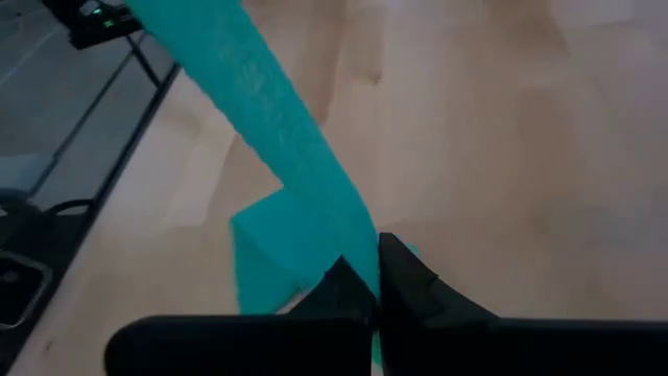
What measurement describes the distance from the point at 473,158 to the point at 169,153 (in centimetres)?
26.0

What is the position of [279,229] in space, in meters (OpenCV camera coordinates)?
(-0.037, 0.025, 0.217)

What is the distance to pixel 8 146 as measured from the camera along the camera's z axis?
2110 mm

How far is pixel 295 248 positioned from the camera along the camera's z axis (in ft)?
0.67

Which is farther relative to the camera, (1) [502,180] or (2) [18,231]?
(2) [18,231]

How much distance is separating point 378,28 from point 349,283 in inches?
11.95

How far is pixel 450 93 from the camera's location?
0.793 ft

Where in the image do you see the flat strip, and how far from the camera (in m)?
(360,256), 0.085 m

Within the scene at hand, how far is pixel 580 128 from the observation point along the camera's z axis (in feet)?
0.64

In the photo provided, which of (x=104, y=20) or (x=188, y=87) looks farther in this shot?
(x=104, y=20)

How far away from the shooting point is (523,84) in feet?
0.74

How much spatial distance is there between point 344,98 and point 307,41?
0.368 ft

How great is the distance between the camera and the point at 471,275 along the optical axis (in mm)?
167

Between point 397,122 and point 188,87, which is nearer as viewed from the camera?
point 397,122

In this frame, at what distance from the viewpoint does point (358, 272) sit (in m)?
0.08

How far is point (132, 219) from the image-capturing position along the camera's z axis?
27.4 cm

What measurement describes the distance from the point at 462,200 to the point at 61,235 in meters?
0.31

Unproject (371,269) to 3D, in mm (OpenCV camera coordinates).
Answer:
(8, 19, 80)
